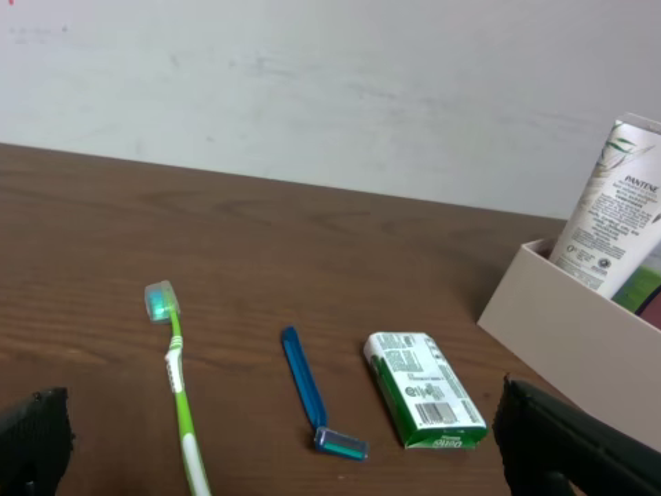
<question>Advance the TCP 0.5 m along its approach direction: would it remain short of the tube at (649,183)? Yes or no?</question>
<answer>no</answer>
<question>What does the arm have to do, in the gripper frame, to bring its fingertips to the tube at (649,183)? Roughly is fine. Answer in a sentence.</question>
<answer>The hand-frame displacement from the fingertips to the tube at (649,183) is 0.26 m to the right, 0.02 m down and 0.23 m forward.</answer>
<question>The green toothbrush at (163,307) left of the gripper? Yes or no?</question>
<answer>yes</answer>
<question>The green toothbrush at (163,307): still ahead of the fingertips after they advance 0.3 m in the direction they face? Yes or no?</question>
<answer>no</answer>
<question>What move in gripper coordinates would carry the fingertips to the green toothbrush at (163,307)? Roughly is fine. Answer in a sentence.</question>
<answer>The fingertips will meet the green toothbrush at (163,307) after a gripper-frame move of 0.09 m to the left, 0.12 m down and 0.22 m forward.</answer>
